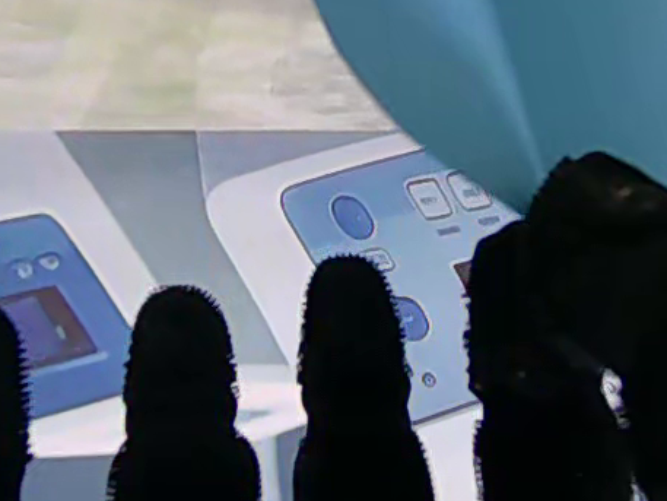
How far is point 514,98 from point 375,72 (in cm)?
1.9

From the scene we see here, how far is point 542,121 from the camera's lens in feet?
0.341

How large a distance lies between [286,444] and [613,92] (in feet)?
1.191

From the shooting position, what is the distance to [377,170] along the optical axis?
0.492 meters

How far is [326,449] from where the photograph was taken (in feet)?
0.449

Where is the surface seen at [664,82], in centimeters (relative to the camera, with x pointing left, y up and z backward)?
(-4.7, 2.4, -11.0)

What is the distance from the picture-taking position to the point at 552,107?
0.342 feet

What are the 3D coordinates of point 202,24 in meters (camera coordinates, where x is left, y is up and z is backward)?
(0.039, 0.067, -0.237)

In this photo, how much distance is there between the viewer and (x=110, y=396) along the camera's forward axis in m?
0.406

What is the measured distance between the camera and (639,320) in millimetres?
72

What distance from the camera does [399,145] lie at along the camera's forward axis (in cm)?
50.0

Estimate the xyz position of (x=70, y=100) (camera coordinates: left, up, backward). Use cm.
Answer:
(10.0, 5.8, -30.9)

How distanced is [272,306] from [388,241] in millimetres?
87

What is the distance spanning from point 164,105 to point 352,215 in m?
0.172

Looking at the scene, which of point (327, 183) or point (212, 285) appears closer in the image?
point (212, 285)

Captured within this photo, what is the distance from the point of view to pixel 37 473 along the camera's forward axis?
0.387 metres

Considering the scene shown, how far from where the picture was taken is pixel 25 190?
0.402 m

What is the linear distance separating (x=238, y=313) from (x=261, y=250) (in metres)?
0.038

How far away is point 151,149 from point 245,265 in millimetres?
81
